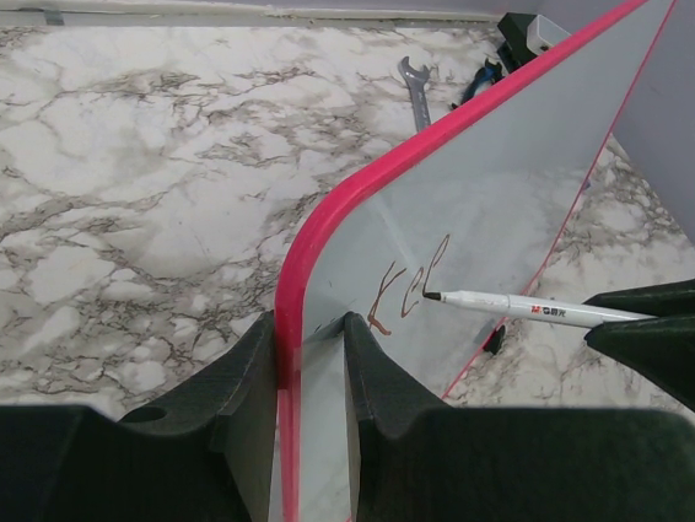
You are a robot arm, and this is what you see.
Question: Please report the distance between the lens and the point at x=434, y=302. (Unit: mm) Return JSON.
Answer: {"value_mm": 227}

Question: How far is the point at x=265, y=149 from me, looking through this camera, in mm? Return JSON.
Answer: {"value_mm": 481}

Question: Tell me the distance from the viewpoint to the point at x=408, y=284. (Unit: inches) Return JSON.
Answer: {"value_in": 7.2}

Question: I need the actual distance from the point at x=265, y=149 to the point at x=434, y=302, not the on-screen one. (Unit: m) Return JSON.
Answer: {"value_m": 0.311}

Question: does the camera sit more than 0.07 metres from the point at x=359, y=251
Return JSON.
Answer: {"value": true}

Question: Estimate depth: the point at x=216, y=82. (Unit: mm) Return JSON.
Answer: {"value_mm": 494}

